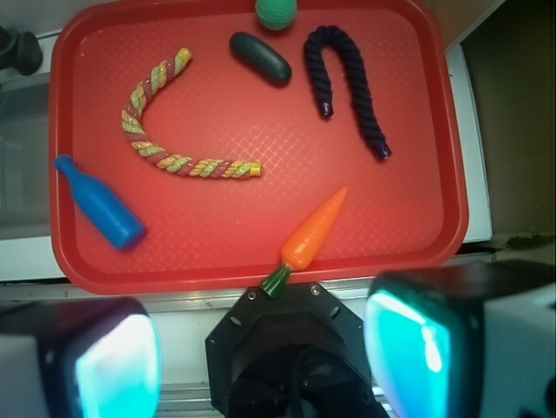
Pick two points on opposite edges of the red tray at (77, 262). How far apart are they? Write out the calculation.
True size ≈ 41.3 cm
Edges: (49, 152), (455, 127)
Size in pixels = √((455 − 49)² + (152 − 127)²) = 407 px
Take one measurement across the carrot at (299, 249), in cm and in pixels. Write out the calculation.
True size ≈ 12.8 cm
Edges: (268, 294), (343, 187)
Size in pixels = √((343 − 268)² + (294 − 187)²) = 131 px
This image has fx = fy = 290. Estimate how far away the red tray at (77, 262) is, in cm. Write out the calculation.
Depth = focal length × true size ÷ size in pixels = 290 × 41.3 ÷ 407 = 29.4 cm
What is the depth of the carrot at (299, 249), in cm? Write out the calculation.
Depth = focal length × true size ÷ size in pixels = 290 × 12.8 ÷ 131 = 28.3 cm
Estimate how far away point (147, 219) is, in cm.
28.7
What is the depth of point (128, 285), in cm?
27.0
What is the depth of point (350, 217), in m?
0.29
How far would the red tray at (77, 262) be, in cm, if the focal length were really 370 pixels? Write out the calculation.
Depth = focal length × true size ÷ size in pixels = 370 × 41.3 ÷ 407 = 37.5 cm
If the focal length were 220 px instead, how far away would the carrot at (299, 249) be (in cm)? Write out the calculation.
Depth = focal length × true size ÷ size in pixels = 220 × 12.8 ÷ 131 = 21.5 cm
